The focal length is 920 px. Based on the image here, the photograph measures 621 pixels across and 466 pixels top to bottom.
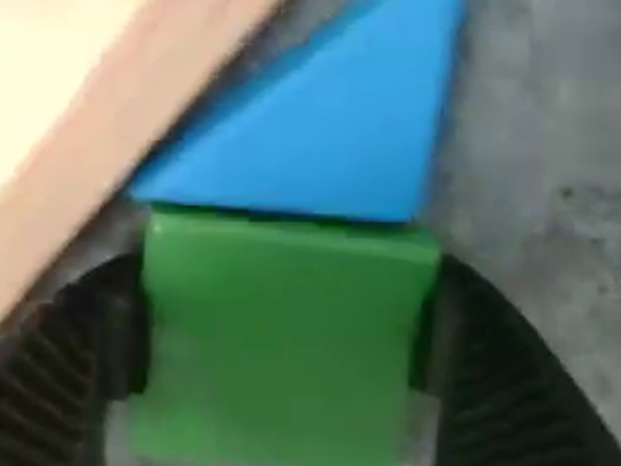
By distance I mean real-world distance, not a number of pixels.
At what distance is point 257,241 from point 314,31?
2.5 cm

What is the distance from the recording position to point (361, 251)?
0.358 ft

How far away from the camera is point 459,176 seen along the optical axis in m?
0.116

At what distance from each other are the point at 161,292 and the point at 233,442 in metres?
0.023

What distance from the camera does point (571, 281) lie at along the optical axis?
0.409ft

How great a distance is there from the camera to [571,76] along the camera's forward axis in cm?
11.2

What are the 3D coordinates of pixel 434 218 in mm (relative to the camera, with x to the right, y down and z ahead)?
(16, -2, 119)

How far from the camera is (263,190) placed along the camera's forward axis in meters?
0.108

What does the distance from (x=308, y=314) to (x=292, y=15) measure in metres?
0.036

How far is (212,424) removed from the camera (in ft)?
0.391

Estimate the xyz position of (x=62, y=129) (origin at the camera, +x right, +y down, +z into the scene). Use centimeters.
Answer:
(-2.8, -1.1, 10.1)

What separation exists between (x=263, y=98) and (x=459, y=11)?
0.078 feet

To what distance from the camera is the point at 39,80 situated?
0.104m

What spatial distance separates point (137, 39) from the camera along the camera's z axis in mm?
98

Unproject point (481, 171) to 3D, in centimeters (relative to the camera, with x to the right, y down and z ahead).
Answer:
(2.1, -0.8, 11.6)

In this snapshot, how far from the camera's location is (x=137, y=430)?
0.119 m

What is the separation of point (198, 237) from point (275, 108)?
1.8cm
